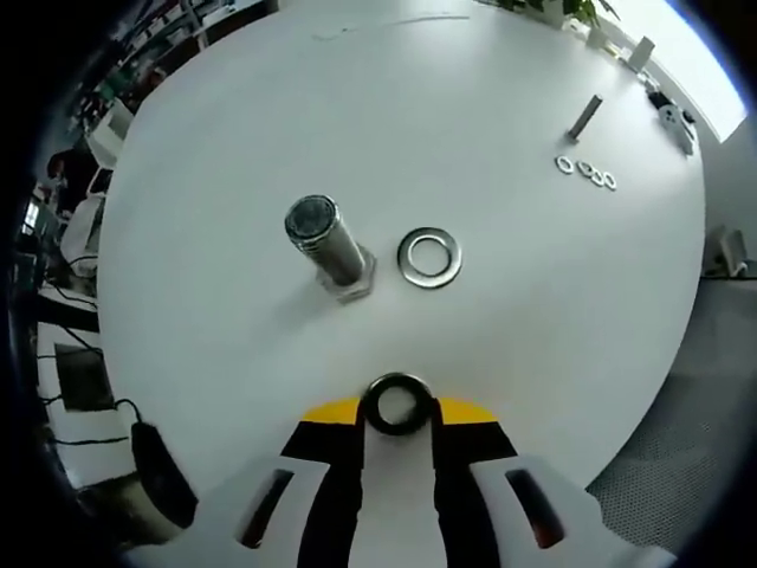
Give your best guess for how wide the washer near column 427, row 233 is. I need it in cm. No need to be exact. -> About 4 centimeters
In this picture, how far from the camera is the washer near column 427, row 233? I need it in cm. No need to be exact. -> About 14 centimeters
